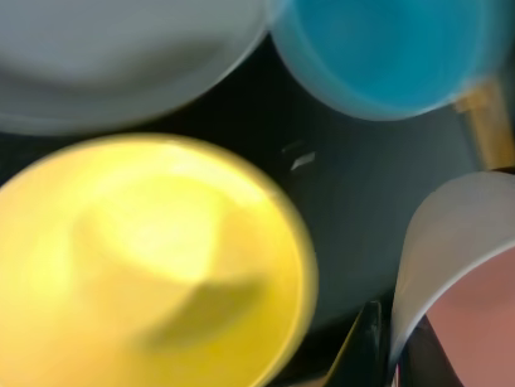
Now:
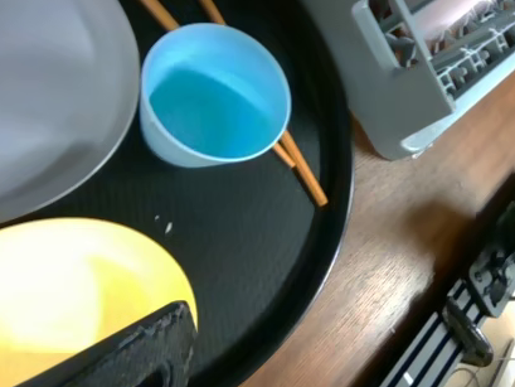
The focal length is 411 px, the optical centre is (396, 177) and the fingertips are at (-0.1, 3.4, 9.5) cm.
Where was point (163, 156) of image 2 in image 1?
[305, 85]
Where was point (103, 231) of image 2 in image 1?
[227, 172]
